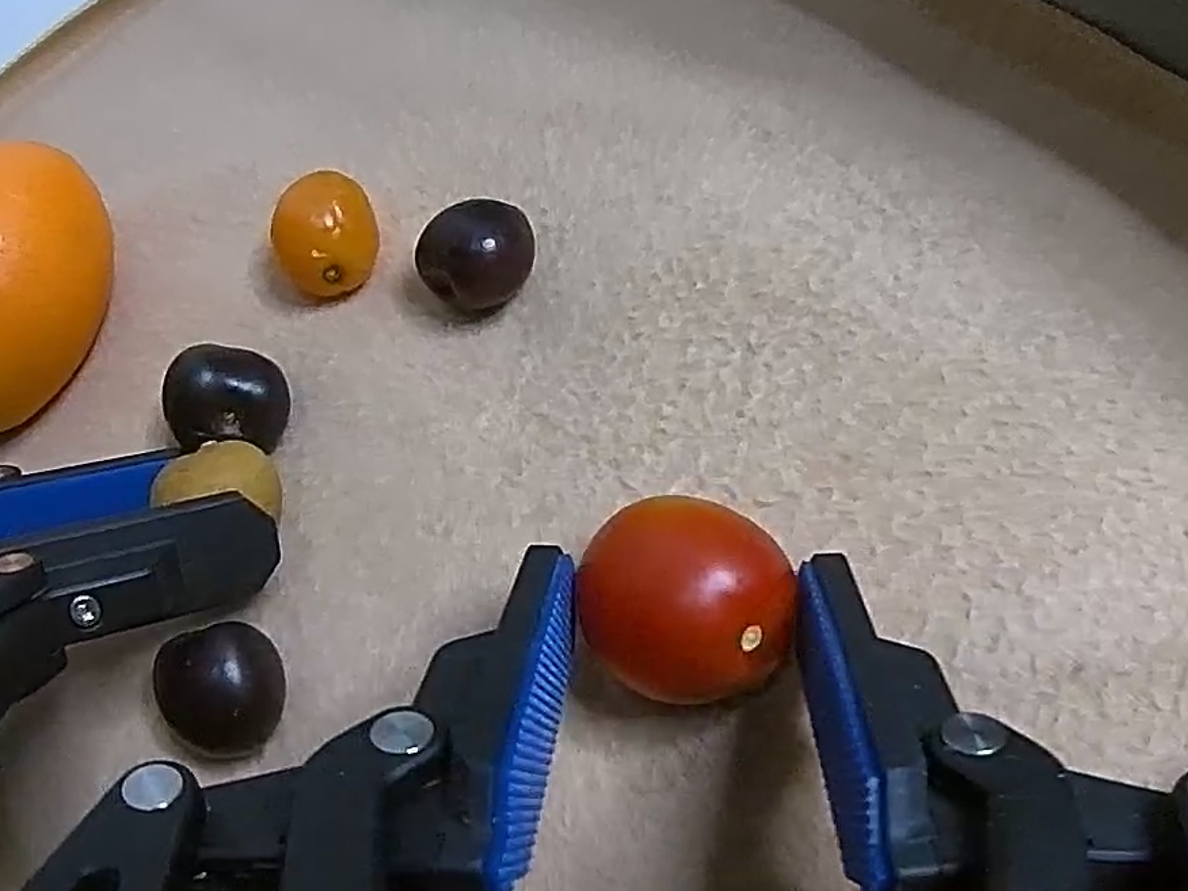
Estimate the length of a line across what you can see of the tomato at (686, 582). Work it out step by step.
True span: about 3.0 cm
Opposite edges: (686, 495), (686, 707)
Span in the image = 707 - 495 = 212 px
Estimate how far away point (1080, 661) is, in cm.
11.8
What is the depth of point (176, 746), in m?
0.123
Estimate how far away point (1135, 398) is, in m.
0.139
